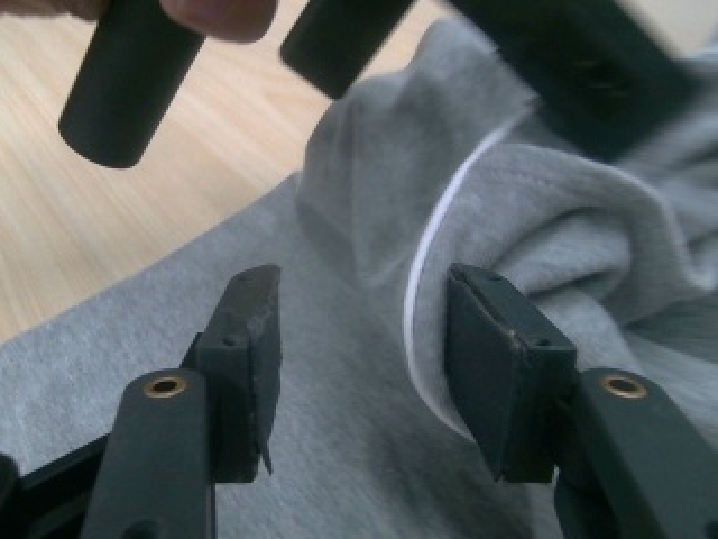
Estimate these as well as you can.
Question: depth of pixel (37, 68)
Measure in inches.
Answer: 12.5 inches

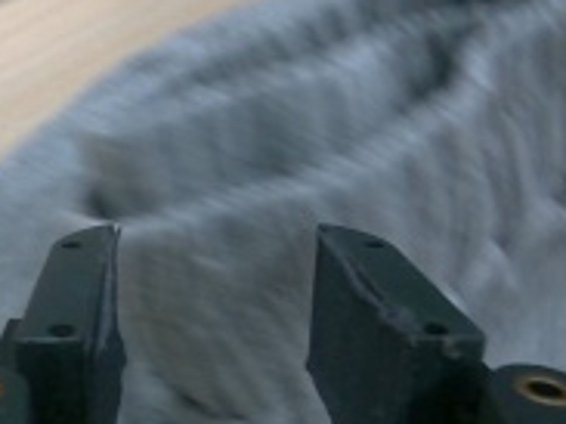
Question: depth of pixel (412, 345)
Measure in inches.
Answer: 2.9 inches

